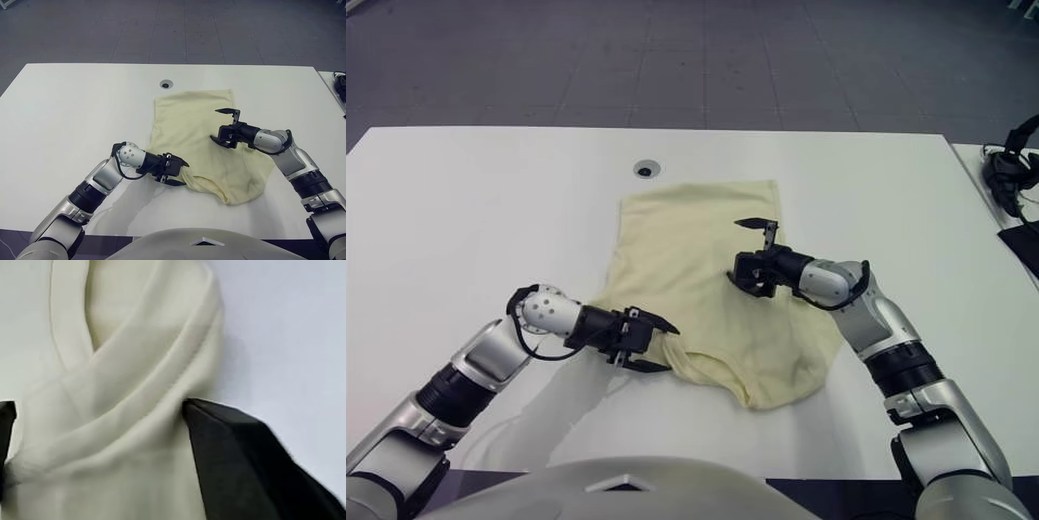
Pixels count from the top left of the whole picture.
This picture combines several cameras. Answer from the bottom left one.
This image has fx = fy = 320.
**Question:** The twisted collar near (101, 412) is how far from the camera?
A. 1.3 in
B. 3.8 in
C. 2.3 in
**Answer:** B

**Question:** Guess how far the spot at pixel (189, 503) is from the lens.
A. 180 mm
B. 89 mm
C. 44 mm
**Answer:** B

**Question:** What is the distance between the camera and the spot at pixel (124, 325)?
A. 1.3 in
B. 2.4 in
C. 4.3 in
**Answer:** C

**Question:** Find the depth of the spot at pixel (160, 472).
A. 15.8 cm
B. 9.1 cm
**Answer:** B

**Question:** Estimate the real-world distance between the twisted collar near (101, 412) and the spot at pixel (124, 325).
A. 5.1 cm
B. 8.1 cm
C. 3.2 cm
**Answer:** C

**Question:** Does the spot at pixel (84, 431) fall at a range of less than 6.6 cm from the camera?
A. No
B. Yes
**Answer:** A

